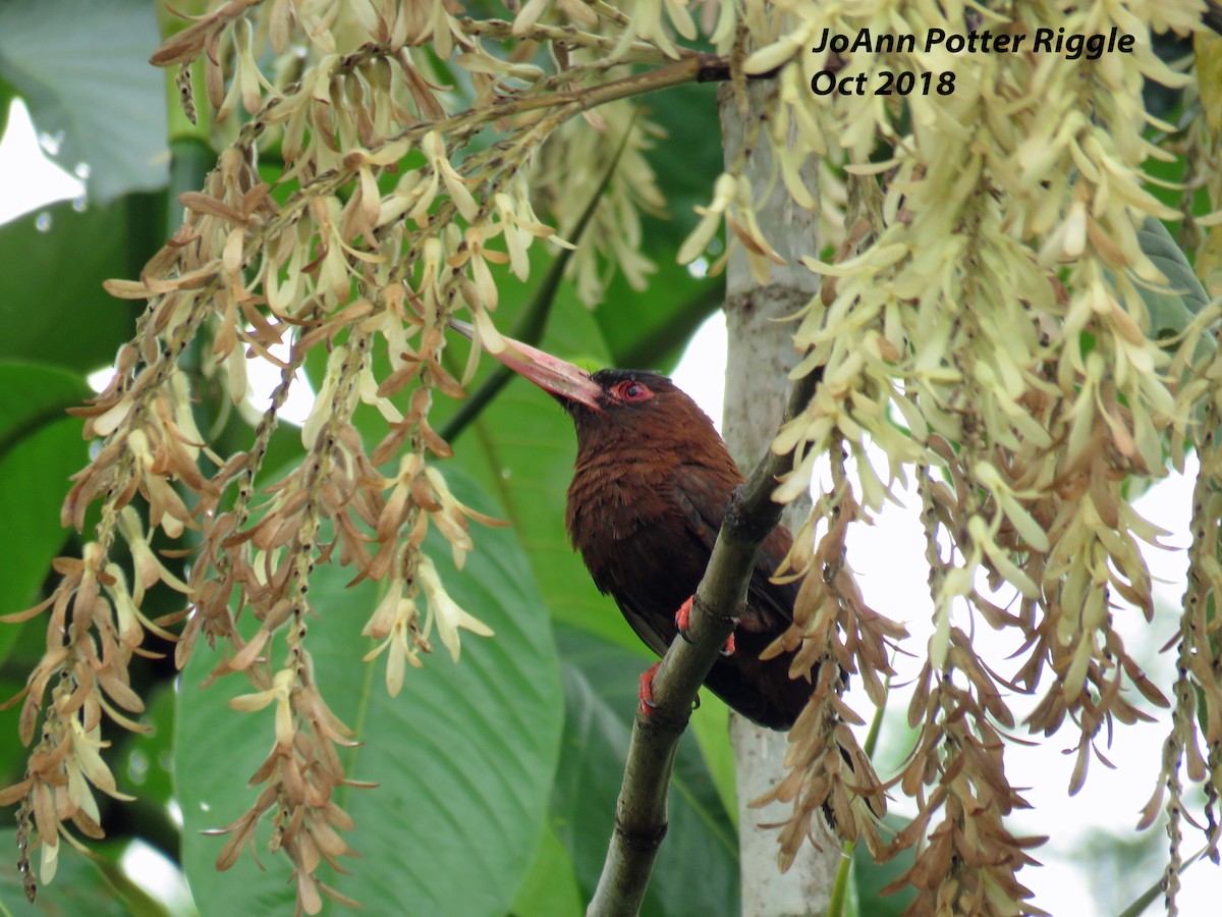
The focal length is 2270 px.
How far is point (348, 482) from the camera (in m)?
0.440
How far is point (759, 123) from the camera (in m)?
0.433
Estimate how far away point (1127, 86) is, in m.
0.395
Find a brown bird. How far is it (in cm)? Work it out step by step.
Location: (665, 520)
Endpoints: (459, 322), (786, 725)
Apparent size = √((786 − 459)² + (725 − 322)²) = 519 px
Actual size ≈ 14.5 cm
Distance from the camera = focal length × actual size ÷ apparent size = 2270 × 14.5 ÷ 519 = 63.4 cm
